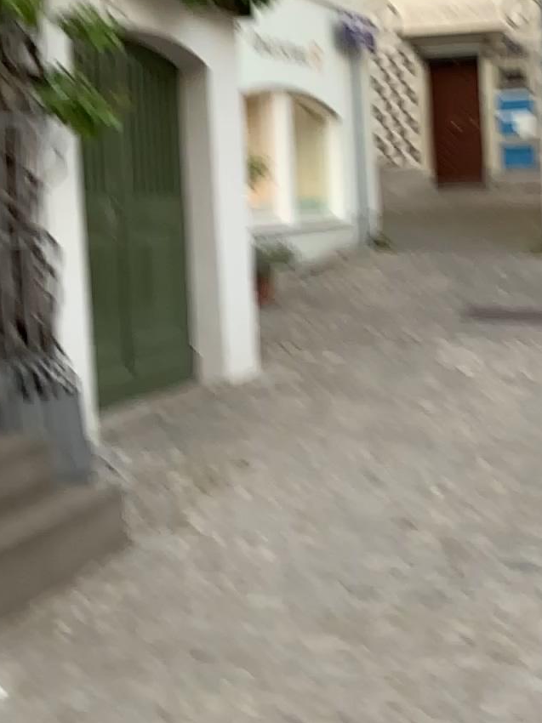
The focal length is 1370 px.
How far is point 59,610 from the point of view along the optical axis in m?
4.25

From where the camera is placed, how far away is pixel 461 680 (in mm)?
3722

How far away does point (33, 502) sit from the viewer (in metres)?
4.63

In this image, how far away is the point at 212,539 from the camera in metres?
4.94

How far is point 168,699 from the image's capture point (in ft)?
11.9
